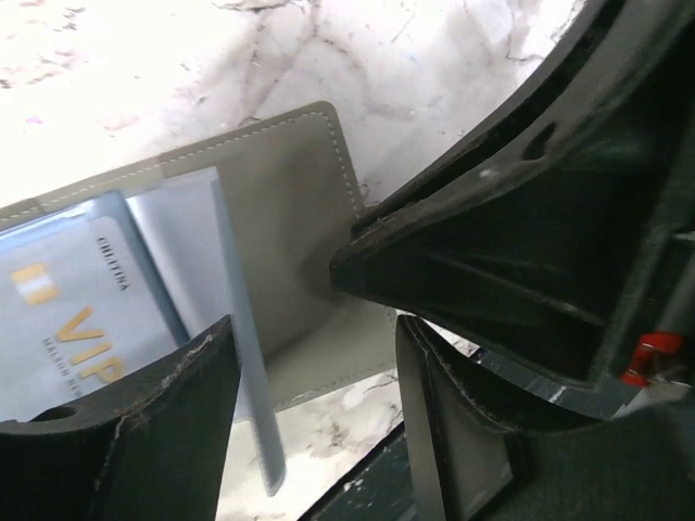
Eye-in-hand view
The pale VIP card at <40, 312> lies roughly 0.09 meters from the fingertips.
